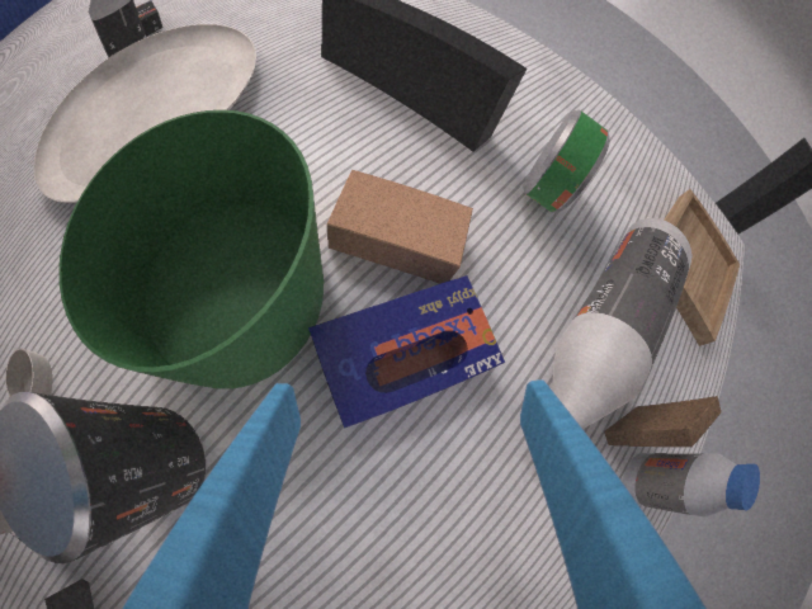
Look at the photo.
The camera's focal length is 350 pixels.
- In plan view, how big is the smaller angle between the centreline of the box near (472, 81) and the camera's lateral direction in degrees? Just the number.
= 40
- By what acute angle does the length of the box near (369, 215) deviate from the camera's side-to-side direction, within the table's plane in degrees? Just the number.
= 15
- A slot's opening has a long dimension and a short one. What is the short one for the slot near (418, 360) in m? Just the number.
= 0.022
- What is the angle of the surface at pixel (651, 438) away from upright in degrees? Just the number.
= 0
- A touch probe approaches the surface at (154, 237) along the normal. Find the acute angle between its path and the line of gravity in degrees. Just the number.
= 89
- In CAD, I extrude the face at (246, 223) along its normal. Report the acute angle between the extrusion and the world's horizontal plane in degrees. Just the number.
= 90
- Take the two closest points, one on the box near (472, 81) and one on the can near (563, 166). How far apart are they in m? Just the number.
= 0.047
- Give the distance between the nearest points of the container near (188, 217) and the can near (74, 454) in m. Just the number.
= 0.022
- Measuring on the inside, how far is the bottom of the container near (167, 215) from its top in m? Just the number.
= 0.092
